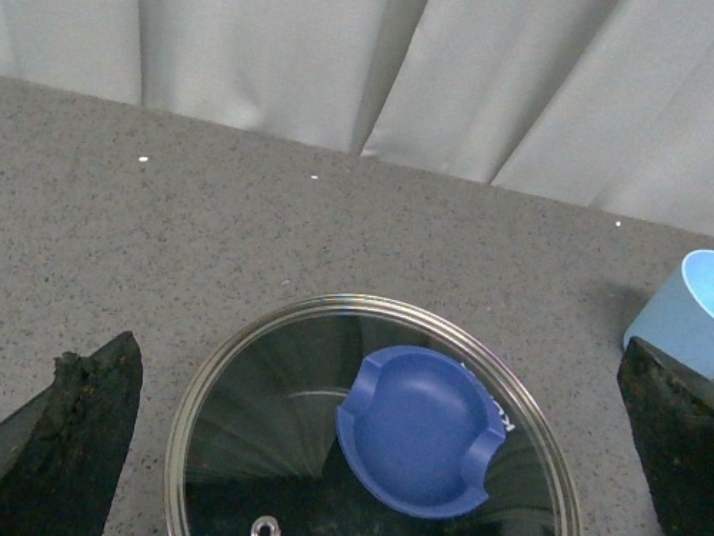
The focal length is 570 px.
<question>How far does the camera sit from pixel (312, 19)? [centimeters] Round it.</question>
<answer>41 cm from the camera.</answer>
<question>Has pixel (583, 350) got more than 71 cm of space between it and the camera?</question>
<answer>nope</answer>
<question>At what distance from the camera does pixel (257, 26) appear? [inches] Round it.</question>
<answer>Around 17 in.</answer>
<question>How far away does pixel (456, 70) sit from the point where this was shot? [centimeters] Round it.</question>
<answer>Its depth is about 44 cm.</answer>
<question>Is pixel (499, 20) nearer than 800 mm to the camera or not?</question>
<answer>yep</answer>
